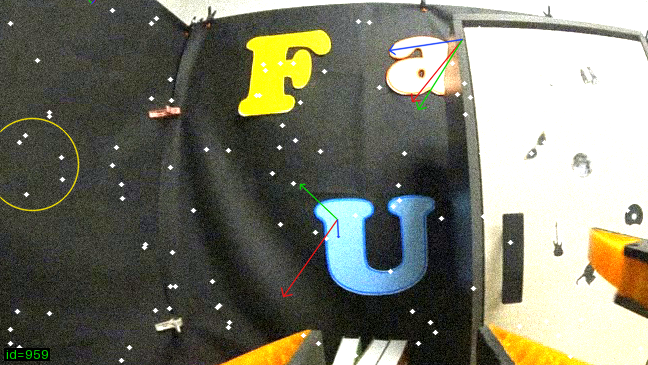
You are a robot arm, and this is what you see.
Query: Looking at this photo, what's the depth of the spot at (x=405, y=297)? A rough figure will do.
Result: 823 mm
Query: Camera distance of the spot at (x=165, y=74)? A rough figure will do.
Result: 878 mm
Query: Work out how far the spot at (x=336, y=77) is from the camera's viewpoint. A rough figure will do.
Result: 923 mm
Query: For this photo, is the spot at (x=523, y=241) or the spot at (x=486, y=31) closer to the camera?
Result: the spot at (x=523, y=241)
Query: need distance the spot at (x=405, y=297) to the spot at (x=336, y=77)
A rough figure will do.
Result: 755 mm
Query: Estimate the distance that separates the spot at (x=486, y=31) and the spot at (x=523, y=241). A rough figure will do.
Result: 387 mm
